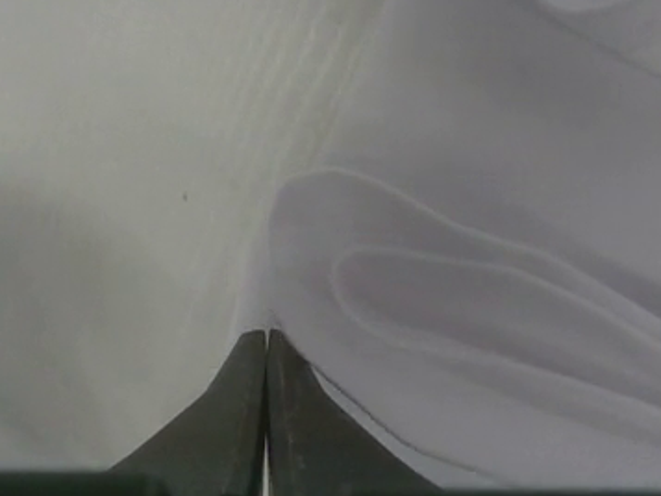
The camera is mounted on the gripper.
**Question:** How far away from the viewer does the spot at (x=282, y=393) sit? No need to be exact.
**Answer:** about 106 mm

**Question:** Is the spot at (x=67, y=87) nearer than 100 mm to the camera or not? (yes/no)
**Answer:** no

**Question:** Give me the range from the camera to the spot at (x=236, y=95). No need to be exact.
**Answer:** about 172 mm

